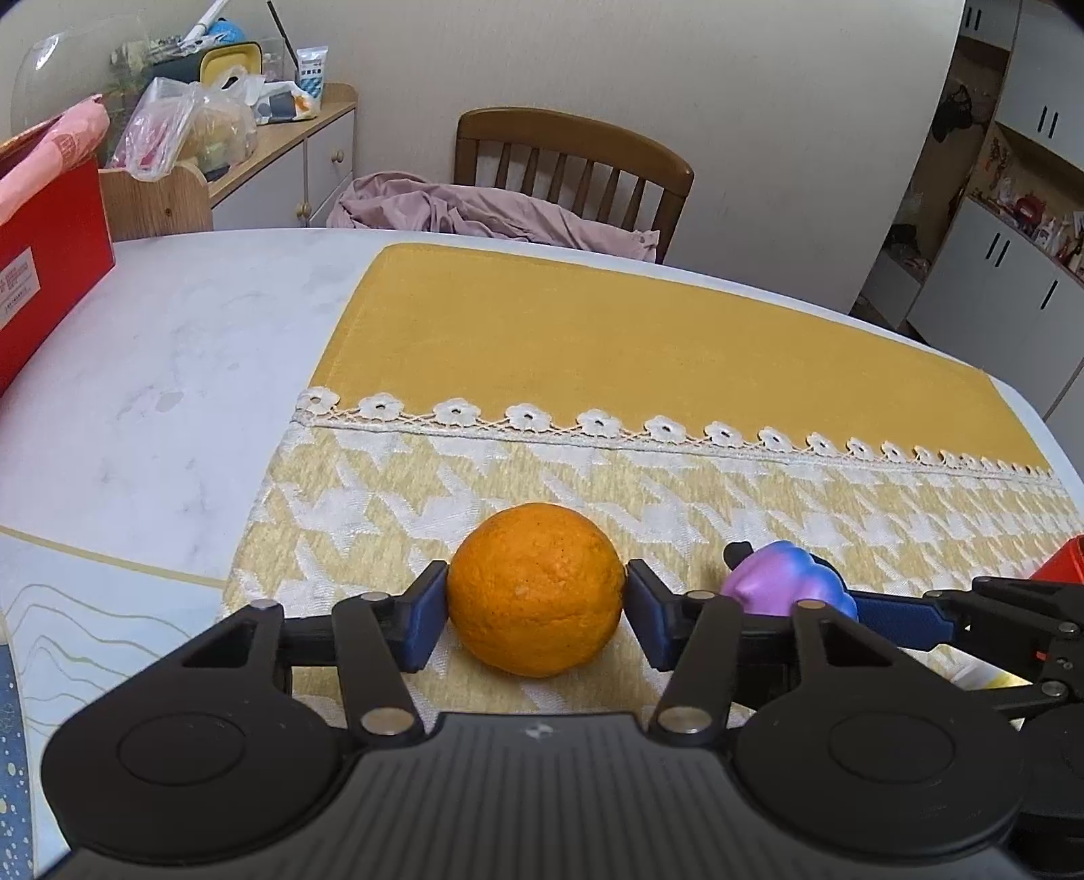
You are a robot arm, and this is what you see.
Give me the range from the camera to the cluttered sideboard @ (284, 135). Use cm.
53 centimeters
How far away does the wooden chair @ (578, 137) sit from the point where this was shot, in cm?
80 centimeters
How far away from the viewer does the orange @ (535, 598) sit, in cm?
12 centimeters
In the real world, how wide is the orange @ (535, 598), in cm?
5 centimeters
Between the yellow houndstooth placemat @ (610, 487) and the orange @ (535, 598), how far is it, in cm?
11 centimeters
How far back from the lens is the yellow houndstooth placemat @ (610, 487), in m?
0.22 meters
